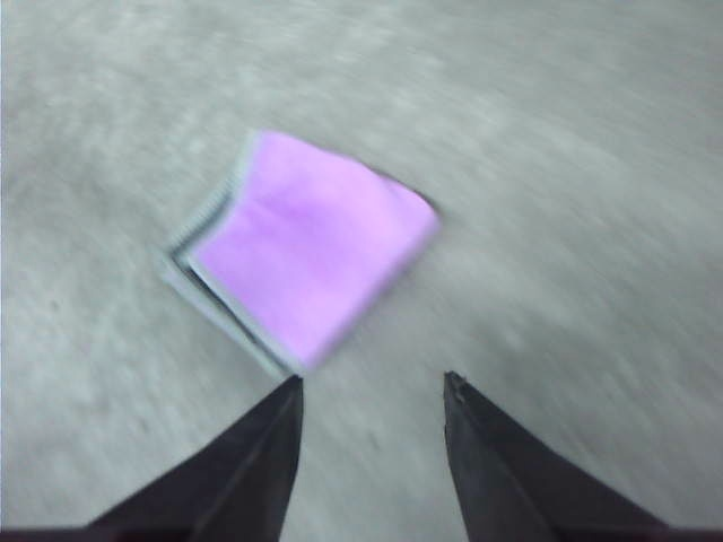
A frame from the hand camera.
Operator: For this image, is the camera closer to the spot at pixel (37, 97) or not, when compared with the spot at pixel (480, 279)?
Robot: no
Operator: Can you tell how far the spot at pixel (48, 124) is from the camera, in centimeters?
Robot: roughly 39.4 cm
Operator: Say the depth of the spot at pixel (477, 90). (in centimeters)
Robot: roughly 31.9 cm
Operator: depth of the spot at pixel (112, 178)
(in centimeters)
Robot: roughly 35.7 cm
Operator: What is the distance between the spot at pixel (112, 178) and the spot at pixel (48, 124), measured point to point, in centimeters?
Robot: roughly 9.2 cm
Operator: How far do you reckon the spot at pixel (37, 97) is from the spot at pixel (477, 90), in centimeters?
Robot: roughly 34.6 cm
